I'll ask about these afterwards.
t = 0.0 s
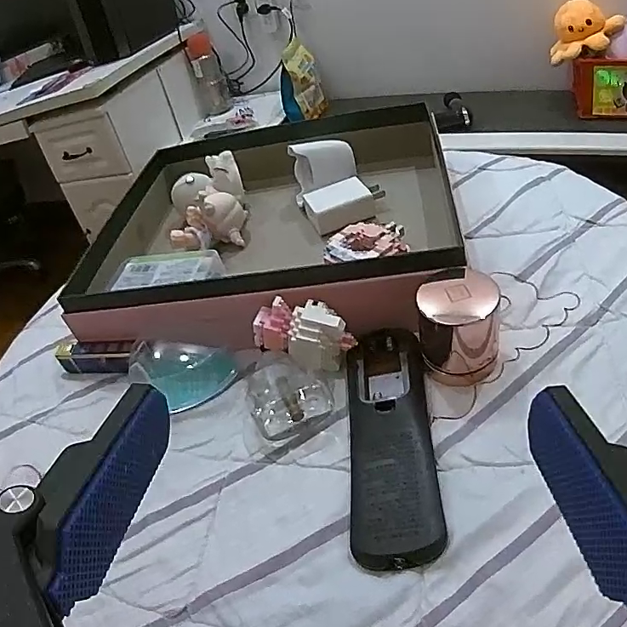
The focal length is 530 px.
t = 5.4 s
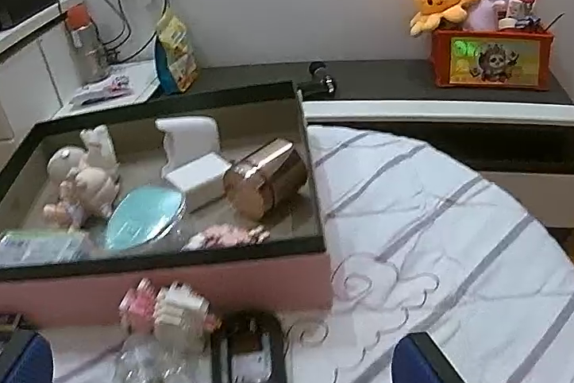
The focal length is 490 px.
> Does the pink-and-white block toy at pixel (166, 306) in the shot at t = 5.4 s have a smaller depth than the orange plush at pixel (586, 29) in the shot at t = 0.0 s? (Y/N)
Y
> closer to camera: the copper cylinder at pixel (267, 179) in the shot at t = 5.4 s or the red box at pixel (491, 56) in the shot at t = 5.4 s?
copper cylinder
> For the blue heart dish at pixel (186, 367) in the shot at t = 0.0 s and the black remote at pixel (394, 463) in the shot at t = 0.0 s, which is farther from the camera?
blue heart dish
